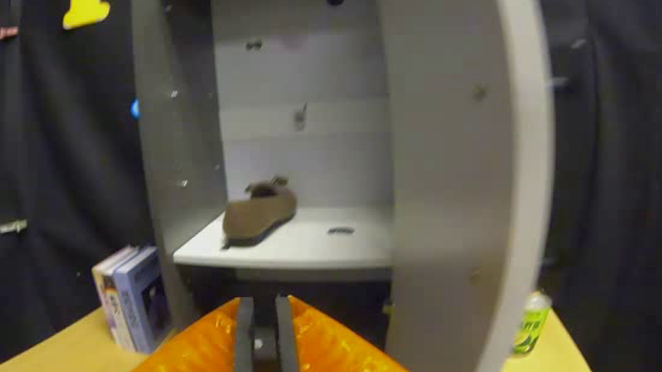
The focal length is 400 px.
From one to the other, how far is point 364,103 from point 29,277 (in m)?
1.146

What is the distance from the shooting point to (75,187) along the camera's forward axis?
3.118 ft

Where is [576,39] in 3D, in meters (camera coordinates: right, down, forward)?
(0.712, -0.424, 0.879)

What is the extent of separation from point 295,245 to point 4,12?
115.5 cm

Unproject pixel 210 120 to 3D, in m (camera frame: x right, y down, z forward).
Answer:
(-0.233, -0.146, 0.736)

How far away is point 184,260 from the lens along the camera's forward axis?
22.06 inches

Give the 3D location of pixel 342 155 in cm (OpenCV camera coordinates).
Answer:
(2.4, -7.0, 79.1)

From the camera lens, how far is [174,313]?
0.588 meters

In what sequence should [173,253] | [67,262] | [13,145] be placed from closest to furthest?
[173,253] < [13,145] < [67,262]

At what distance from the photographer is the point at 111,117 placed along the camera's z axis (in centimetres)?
90.5

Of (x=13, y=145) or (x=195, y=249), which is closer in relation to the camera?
(x=195, y=249)

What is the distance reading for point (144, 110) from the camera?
48.7cm

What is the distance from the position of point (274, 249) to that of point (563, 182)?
85.9 centimetres

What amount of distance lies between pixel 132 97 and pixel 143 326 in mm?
640

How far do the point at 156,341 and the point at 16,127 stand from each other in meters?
0.802

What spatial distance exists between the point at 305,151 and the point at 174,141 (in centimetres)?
28.7

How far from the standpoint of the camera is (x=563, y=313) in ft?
3.555

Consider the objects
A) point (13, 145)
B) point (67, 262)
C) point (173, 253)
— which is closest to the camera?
point (173, 253)

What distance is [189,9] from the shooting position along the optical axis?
61.7 centimetres

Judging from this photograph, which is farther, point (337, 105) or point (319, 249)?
point (337, 105)

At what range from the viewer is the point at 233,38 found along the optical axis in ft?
2.421

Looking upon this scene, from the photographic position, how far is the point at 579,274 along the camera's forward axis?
1.032 m

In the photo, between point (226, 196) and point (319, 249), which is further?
point (226, 196)
